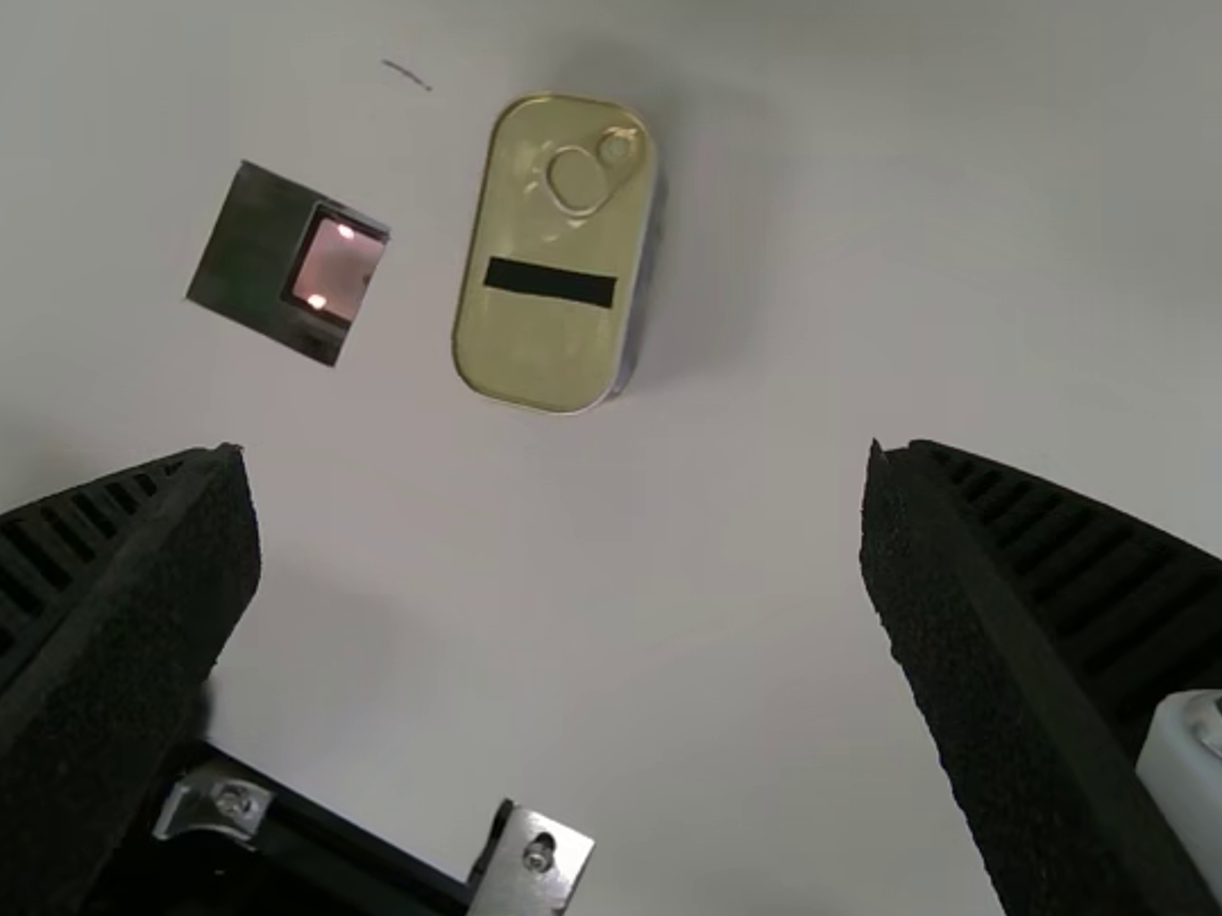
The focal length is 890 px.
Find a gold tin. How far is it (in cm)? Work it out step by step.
Position in the image: (563, 243)
Endpoints: (532, 406), (592, 101)
Size in pixels = √((592 - 532)² + (406 - 101)²) = 311 px
Real size ≈ 10.0 cm
Depth = focal length · real size / size in pixels = 890 · 10.0 / 311 = 28.6 cm
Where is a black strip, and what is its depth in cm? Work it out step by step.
Position in the image: (508, 275)
Endpoints: (489, 271), (614, 294)
Size in pixels = √((614 - 489)² + (294 - 271)²) = 127 px
Real size ≈ 4.1 cm
Depth = focal length · real size / size in pixels = 890 · 4.1 / 127 = 28.7 cm
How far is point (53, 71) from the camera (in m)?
0.37
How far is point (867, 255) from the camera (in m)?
0.32
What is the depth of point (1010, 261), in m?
0.31
